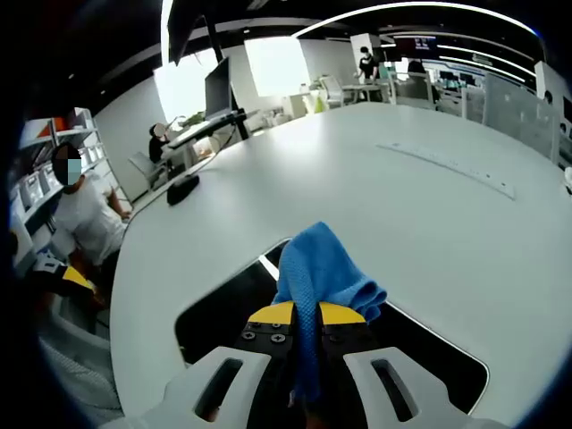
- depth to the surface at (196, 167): 51.4 cm.
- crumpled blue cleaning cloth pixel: (323, 270)
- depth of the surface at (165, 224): 28.5 cm.
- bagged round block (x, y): Bagged round block not visible.
